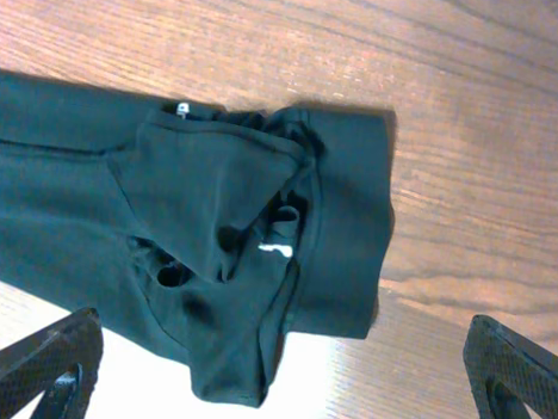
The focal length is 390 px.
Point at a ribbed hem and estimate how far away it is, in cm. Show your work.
Position in the image: (347, 235)
Edges: (336, 336), (350, 113)
Size in the image = √((350 - 336)² + (336 - 113)²) = 223 px
Actual size ≈ 18.1 cm
Depth = focal length × actual size / size in the image = 390 × 18.1 / 223 = 31.7 cm
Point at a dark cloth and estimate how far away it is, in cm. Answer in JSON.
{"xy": [132, 208], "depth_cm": 32.3}
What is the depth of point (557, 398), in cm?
6.3
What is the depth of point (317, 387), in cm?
33.3
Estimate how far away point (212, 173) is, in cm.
30.0
